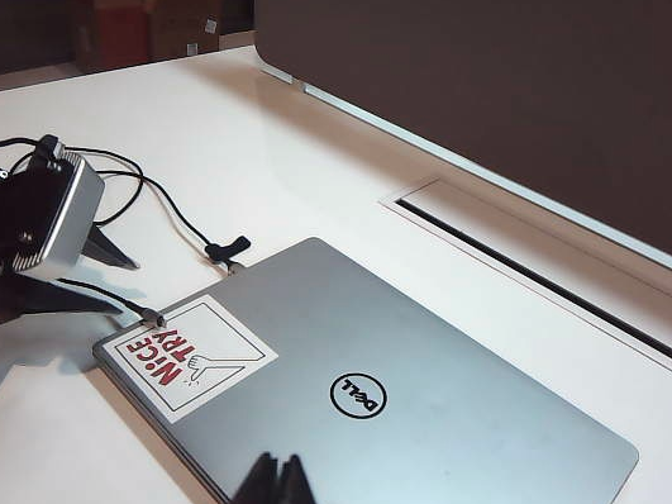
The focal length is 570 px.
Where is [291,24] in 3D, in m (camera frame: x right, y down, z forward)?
(-0.065, -0.336, 0.855)

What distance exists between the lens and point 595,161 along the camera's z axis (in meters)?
0.613

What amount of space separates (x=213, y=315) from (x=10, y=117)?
18.92 inches

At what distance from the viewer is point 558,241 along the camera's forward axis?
0.639 meters

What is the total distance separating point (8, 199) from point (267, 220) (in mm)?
280

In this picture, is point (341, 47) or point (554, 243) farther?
point (341, 47)

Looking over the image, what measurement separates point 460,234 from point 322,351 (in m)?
0.258

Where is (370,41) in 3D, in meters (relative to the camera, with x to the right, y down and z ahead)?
(0.045, -0.277, 0.760)

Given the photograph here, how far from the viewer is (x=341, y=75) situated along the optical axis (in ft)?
2.708

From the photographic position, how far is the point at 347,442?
0.375 metres

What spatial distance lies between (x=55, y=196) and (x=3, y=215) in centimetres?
6.0

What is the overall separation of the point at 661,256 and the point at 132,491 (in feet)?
1.854

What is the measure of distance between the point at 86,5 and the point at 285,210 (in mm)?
2314

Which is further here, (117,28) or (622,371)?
(117,28)

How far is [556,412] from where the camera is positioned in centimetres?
41.6

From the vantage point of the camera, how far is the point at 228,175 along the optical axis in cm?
68.0

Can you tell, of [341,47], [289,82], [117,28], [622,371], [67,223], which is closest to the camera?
[67,223]

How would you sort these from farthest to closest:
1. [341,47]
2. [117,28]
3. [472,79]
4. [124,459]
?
[117,28] > [341,47] > [472,79] > [124,459]

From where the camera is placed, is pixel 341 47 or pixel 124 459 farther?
pixel 341 47

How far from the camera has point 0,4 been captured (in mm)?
2413

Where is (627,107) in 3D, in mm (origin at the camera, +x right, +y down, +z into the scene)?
(284, -141, 565)

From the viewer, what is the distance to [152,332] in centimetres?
43.4

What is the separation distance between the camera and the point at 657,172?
57.3 centimetres
